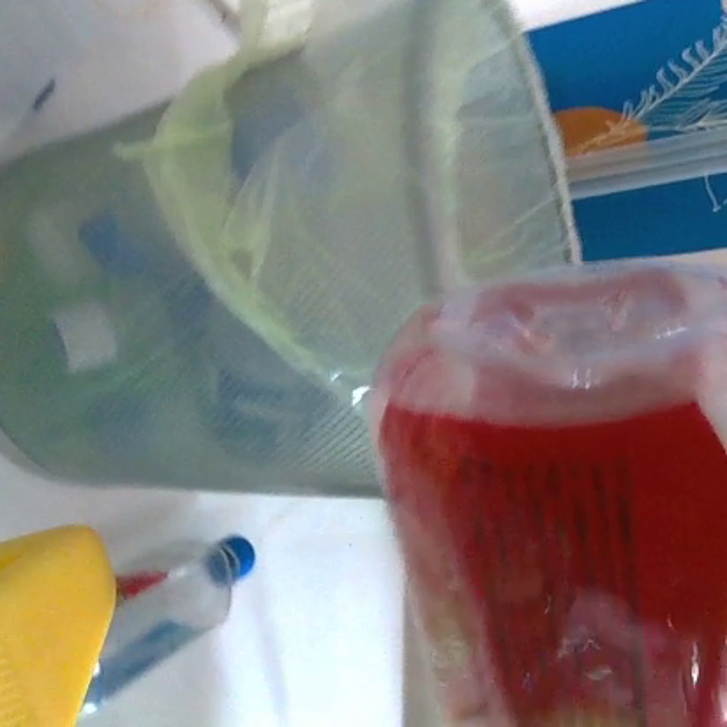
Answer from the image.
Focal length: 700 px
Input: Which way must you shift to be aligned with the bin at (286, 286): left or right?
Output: Left.
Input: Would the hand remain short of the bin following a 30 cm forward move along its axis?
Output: No.
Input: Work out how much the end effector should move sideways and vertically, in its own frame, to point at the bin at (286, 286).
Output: Left by 5.9 cm; down by 2.9 cm.
